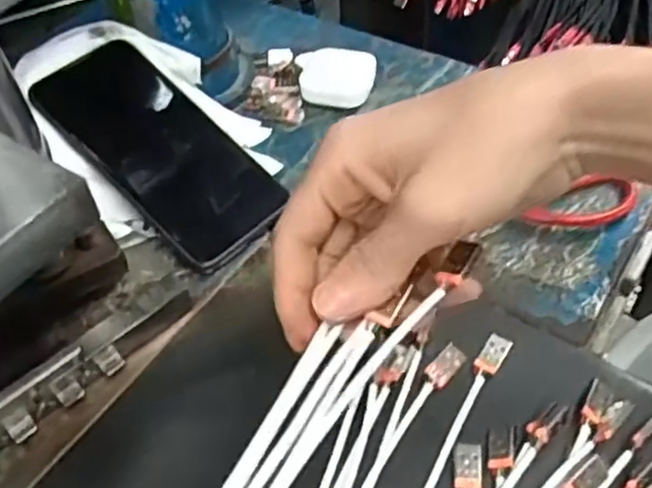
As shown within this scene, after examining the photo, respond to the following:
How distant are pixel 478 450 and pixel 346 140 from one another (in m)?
0.156

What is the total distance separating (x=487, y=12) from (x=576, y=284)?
400mm

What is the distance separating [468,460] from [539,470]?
0.031 meters

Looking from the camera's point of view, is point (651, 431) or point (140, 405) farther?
point (140, 405)

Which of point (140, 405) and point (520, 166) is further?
point (140, 405)

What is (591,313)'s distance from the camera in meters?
0.366

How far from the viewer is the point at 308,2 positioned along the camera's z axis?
151.7 cm

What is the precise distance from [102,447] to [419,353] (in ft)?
0.537

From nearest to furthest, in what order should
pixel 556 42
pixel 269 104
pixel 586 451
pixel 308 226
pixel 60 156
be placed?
1. pixel 308 226
2. pixel 586 451
3. pixel 60 156
4. pixel 269 104
5. pixel 556 42

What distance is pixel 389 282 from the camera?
26.3cm

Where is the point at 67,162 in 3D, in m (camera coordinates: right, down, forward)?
(-0.153, -0.048, 0.413)

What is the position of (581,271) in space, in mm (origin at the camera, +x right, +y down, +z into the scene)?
(141, 15, 384)

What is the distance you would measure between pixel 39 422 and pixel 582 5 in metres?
0.559

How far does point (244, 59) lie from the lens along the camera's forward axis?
516 mm

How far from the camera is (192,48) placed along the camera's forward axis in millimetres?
458

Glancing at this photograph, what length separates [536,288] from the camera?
0.377 meters

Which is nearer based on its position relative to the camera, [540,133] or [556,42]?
[540,133]

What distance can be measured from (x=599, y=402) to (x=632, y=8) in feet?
1.369

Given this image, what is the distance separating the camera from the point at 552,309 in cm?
36.8

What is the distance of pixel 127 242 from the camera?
404mm

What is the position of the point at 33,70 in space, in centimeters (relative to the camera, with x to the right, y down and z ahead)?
(-18.0, -10.7, 42.9)

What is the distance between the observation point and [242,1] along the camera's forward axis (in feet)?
1.900

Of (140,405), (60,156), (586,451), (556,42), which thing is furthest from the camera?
(556,42)
